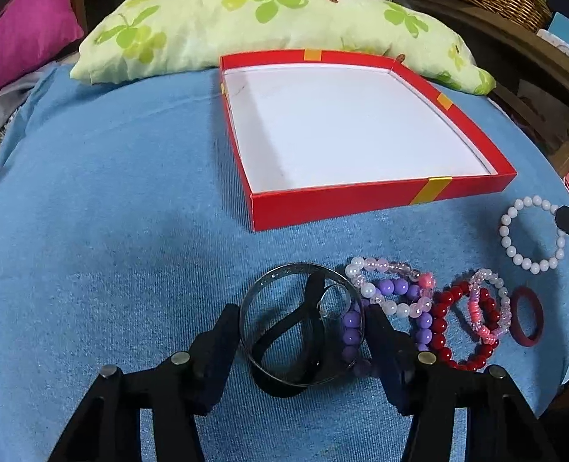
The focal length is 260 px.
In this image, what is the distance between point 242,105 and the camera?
0.230 meters

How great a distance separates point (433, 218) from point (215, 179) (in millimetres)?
163

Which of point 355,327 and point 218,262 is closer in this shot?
point 355,327

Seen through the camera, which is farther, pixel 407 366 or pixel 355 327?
pixel 355 327

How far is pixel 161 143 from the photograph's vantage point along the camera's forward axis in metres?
0.203

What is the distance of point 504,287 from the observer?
13.6cm

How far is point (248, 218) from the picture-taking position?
0.519 feet

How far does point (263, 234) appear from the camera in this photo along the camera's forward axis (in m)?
0.152

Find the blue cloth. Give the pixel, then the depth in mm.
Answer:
(114, 228), 150 mm

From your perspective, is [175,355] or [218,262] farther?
[218,262]

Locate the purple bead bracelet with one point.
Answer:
(401, 286)

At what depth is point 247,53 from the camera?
27.3 cm

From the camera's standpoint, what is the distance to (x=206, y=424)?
9.4cm

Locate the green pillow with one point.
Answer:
[259,22]

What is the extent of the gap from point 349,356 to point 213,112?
241mm

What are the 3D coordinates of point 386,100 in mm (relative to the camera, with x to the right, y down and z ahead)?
(119, -160, 259)

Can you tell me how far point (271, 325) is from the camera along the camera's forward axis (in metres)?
0.123

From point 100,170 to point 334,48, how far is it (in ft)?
1.114

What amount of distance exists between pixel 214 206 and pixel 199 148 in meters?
0.068

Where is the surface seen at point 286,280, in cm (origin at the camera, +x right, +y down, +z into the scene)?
(0.1, 2.7, 13.7)

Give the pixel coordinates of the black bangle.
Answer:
(299, 331)

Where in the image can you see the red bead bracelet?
(461, 329)
